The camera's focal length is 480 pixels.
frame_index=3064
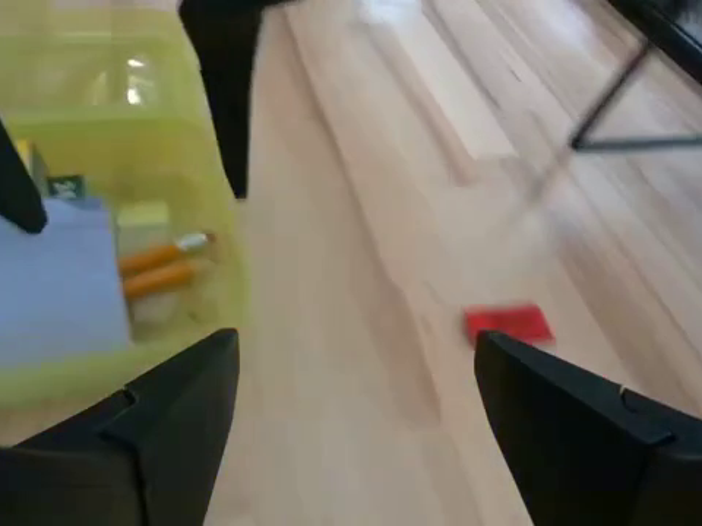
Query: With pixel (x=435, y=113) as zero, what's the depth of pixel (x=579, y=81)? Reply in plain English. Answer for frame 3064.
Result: The range offset of pixel (x=579, y=81) beyond pixel (x=435, y=113) is 0.074 metres.
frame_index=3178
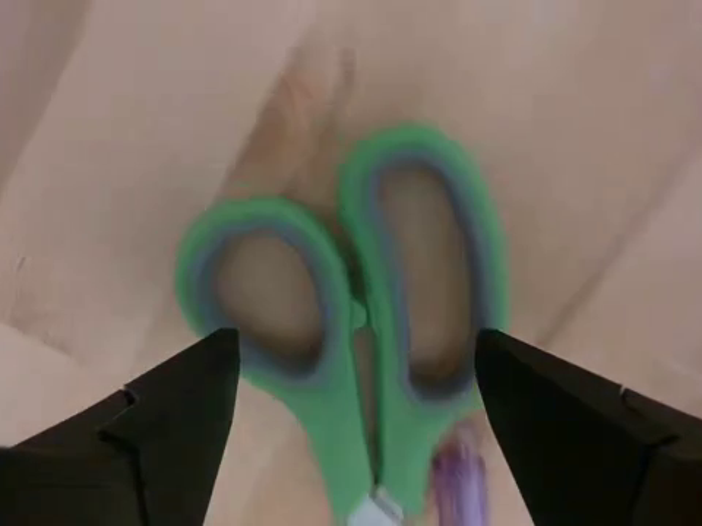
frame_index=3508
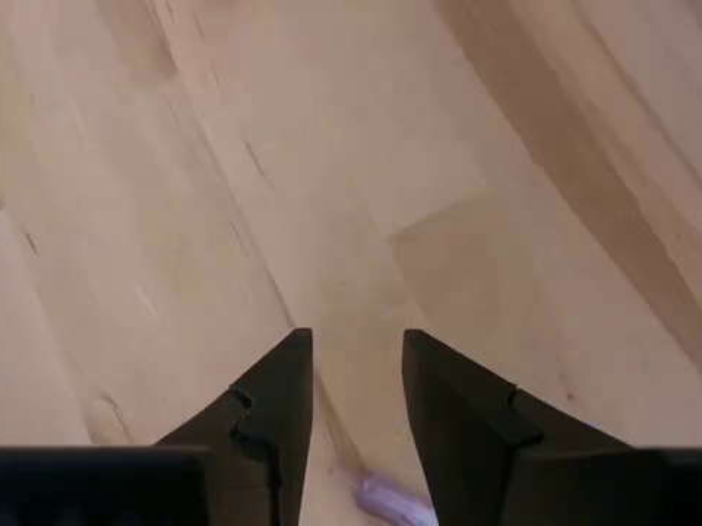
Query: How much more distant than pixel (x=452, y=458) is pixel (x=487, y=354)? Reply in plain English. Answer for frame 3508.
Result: The range offset of pixel (x=487, y=354) beyond pixel (x=452, y=458) is 0.106 metres.
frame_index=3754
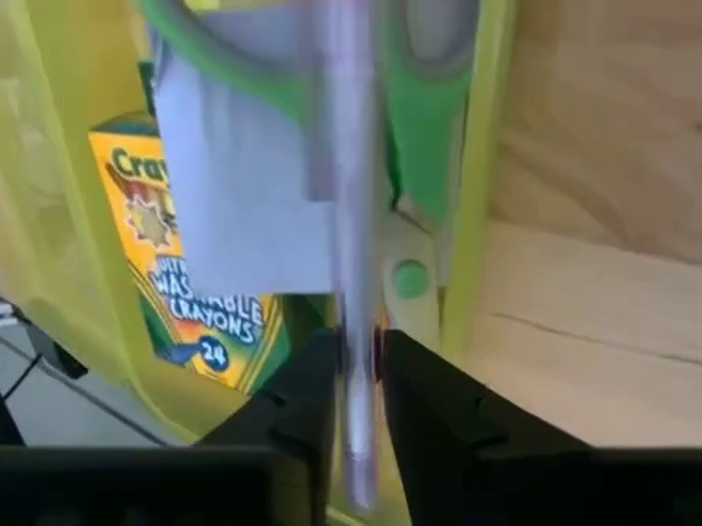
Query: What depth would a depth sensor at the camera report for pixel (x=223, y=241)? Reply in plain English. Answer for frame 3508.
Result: In camera coordinates, pixel (x=223, y=241) has a depth of 0.193 metres.
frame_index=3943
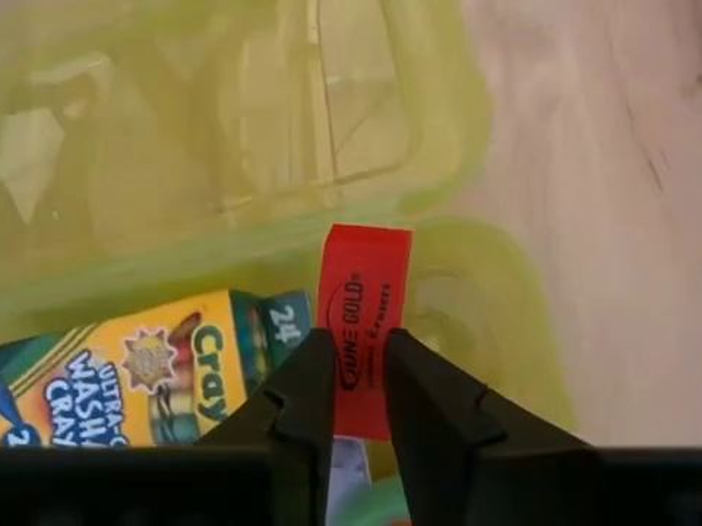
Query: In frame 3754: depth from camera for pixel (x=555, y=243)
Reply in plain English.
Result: The z-distance from the camera to pixel (x=555, y=243) is 0.129 metres.
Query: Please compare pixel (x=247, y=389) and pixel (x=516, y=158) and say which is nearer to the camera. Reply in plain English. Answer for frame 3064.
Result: From the camera's viewpoint, the closer of pixel (x=247, y=389) and pixel (x=516, y=158) is pixel (x=247, y=389).
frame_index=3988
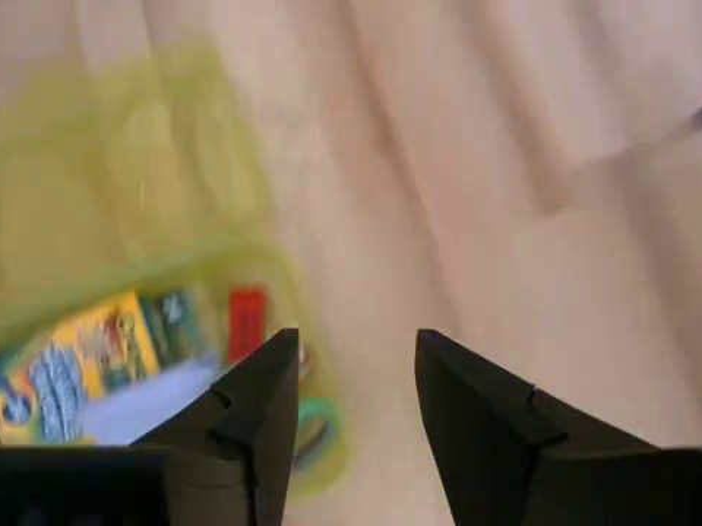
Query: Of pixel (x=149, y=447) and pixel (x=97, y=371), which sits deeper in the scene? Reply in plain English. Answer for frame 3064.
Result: Ranking pixel (x=149, y=447) and pixel (x=97, y=371) by depth, the farther comes out as pixel (x=97, y=371).
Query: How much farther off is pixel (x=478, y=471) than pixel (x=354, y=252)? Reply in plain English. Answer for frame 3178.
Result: The distance from the camera to pixel (x=478, y=471) minus the distance to pixel (x=354, y=252) comes out to 0.027 metres.
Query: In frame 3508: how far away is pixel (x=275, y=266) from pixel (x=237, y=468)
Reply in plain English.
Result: Pixel (x=237, y=468) and pixel (x=275, y=266) are 0.155 metres apart.
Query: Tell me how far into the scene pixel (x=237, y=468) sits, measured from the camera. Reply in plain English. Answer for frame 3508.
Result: Pixel (x=237, y=468) has a depth from the camera of 0.039 metres.
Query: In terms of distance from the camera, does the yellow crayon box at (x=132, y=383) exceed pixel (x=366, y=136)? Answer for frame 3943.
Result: Nope.
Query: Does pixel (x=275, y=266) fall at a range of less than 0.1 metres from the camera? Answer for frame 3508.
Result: Nope.
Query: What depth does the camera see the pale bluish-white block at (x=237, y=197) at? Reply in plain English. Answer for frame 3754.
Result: As far as I can tell, the pale bluish-white block at (x=237, y=197) is 0.122 metres from the camera.
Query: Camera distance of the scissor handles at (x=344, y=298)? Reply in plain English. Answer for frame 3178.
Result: The range from the camera to the scissor handles at (x=344, y=298) is 0.115 metres.
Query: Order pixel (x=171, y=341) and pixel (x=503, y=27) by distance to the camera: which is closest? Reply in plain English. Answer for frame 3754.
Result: When pixel (x=171, y=341) and pixel (x=503, y=27) are compared by distance to the camera, the closer is pixel (x=503, y=27).
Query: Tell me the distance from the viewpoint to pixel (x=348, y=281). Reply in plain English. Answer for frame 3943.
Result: Pixel (x=348, y=281) has a depth from the camera of 0.107 metres.
